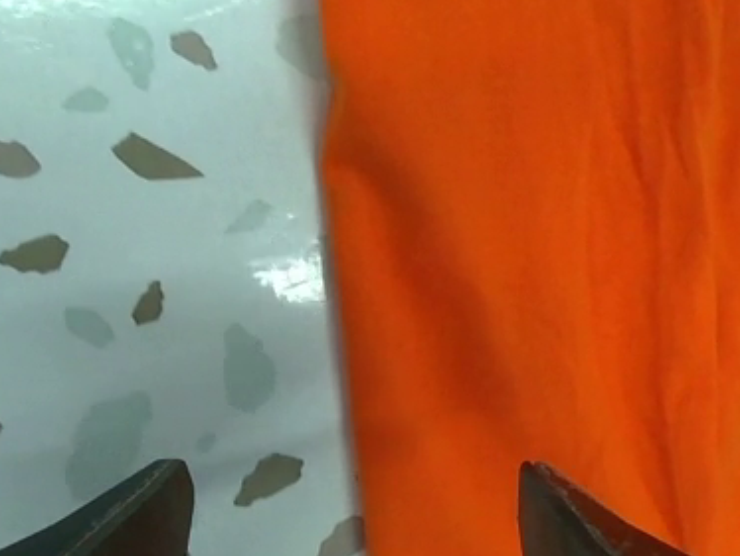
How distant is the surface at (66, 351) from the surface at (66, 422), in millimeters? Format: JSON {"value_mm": 16}
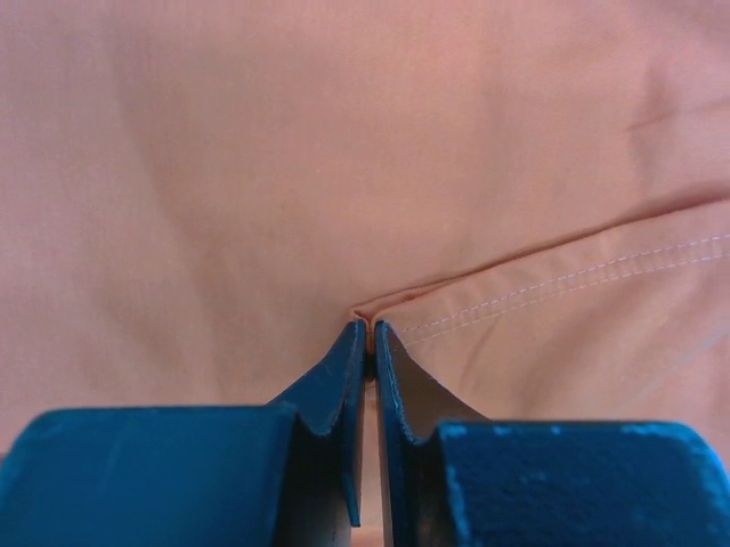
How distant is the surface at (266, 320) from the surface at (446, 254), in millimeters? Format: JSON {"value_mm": 65}
